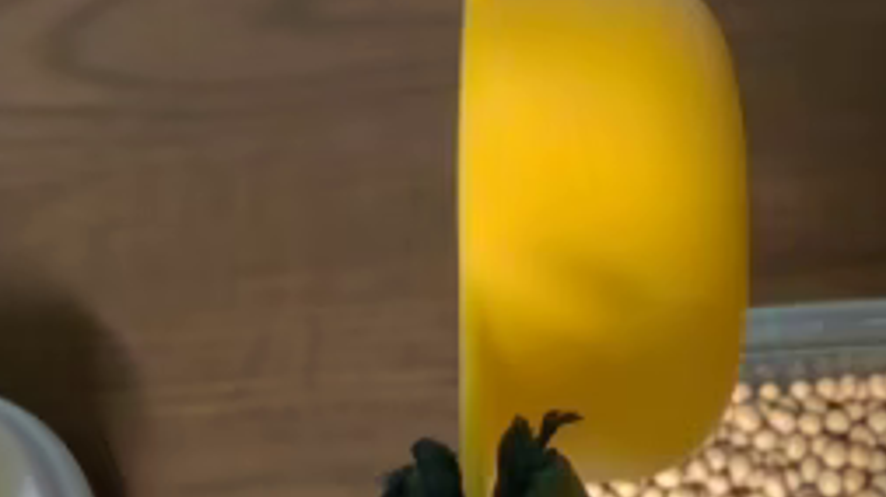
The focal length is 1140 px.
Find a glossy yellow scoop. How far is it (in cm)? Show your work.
Pixel: (604, 148)
Endpoints: (460, 232), (744, 232)
Size in pixels = 744 - 460 = 284 px
Real size ≈ 2.8 cm
Depth = focal length · real size / size in pixels = 1140 · 2.8 / 284 = 11.2 cm
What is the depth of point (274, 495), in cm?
38.4
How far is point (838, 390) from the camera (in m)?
0.310
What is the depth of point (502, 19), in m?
0.117
